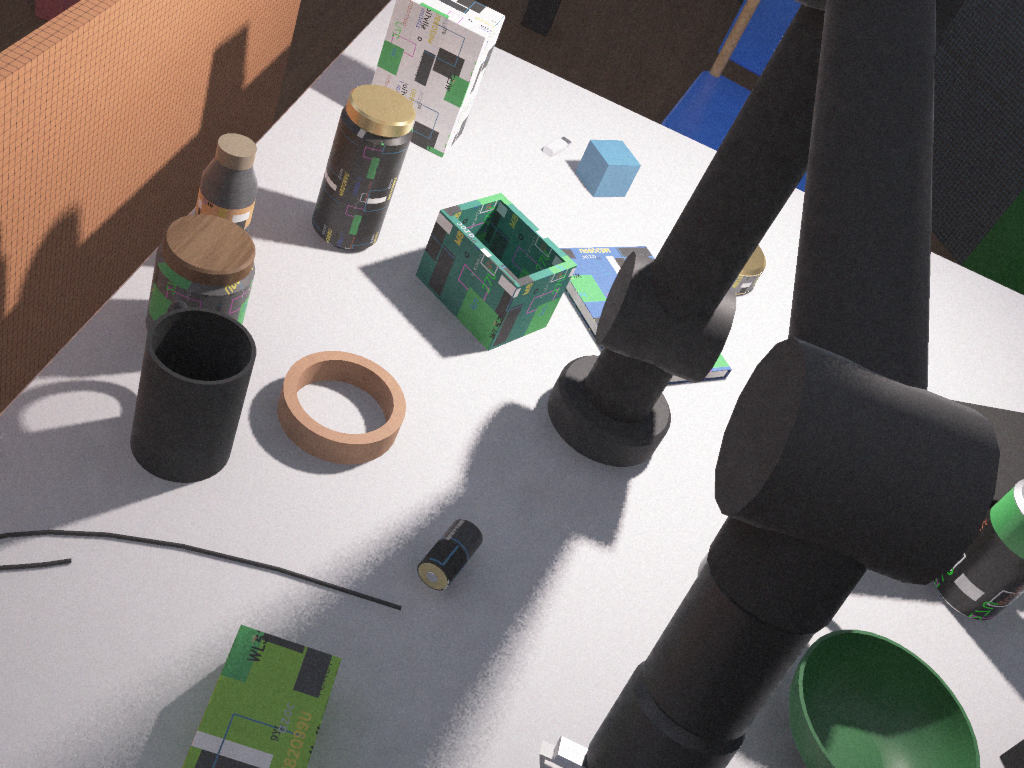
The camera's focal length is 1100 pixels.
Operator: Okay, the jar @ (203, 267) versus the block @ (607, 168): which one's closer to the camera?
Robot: jar
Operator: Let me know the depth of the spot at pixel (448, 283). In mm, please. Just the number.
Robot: 978
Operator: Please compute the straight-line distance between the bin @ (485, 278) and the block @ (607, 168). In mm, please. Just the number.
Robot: 300
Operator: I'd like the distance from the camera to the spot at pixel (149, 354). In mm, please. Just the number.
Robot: 700
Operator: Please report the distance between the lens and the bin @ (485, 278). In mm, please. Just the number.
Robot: 943
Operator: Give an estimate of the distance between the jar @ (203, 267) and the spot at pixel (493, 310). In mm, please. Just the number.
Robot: 264
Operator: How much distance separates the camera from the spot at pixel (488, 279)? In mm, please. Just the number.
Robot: 940
